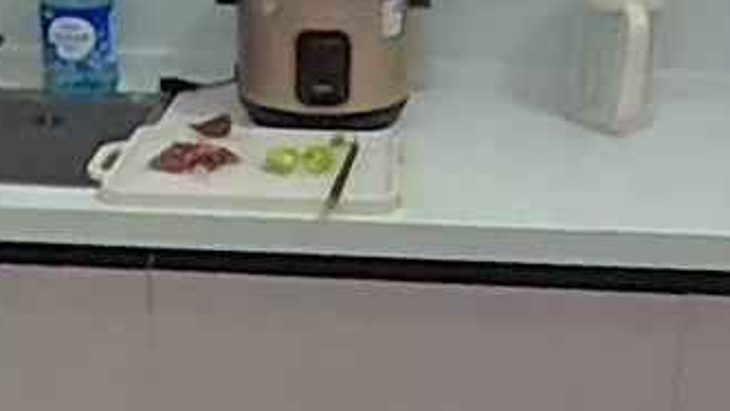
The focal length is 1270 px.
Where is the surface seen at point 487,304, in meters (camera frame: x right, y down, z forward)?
(0.145, 0.118, 1.511)

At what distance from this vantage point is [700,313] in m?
1.559

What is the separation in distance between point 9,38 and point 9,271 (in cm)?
46.1

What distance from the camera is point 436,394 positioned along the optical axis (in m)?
1.573

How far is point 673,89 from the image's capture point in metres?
2.006

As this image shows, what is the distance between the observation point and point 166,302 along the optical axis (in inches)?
60.59

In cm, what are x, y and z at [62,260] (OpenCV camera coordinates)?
(-35.8, 6.5, 150.8)

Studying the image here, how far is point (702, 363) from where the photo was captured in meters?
1.594

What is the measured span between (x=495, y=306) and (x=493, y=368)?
0.091 metres

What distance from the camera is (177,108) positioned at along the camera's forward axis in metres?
1.870

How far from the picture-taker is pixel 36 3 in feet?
5.941

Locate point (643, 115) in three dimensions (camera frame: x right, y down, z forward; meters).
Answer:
(0.433, -0.140, 1.970)

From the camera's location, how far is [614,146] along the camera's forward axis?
199.6 cm

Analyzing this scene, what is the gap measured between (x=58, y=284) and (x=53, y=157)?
41.7 centimetres

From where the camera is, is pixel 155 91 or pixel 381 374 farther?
pixel 155 91

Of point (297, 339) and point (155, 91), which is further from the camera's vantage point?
point (155, 91)

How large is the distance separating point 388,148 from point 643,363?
418 mm

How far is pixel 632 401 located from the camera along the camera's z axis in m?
1.618

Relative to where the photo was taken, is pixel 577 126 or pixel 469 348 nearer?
pixel 469 348

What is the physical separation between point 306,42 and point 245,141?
157 mm

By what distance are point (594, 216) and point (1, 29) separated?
100.0 centimetres
